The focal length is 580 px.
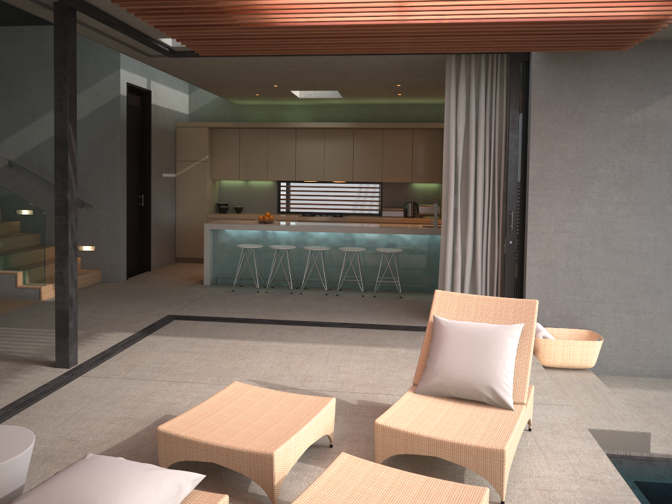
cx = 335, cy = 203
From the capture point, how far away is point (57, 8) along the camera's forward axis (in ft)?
15.1

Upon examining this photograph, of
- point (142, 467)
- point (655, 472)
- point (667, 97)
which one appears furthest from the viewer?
point (667, 97)

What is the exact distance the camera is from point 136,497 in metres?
2.15

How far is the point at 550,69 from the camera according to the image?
5678mm

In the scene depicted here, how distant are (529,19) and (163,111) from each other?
7.22 m

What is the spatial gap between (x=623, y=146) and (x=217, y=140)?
23.4 ft

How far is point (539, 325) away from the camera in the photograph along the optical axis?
564 cm

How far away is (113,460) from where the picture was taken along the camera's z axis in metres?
2.35

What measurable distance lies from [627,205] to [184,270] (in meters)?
6.85

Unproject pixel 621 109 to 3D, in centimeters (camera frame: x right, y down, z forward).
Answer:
(277, -90, 561)

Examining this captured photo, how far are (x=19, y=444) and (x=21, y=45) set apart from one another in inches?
304

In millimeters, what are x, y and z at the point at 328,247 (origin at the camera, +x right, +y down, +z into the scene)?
(-105, 616, 8038)

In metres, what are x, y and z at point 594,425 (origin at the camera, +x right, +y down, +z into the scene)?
(1.87, 1.61, 4.19)

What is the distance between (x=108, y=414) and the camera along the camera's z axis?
3881 millimetres

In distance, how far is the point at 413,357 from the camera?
5214 mm

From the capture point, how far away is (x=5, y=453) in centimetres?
250

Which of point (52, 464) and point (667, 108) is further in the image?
point (667, 108)

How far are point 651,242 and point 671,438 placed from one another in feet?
6.48

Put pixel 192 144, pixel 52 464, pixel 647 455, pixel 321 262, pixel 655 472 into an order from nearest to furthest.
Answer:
pixel 52 464 < pixel 655 472 < pixel 647 455 < pixel 321 262 < pixel 192 144

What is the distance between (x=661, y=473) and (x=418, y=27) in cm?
355

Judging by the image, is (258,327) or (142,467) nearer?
(142,467)

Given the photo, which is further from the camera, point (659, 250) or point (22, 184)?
point (22, 184)

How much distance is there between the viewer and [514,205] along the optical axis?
597 centimetres
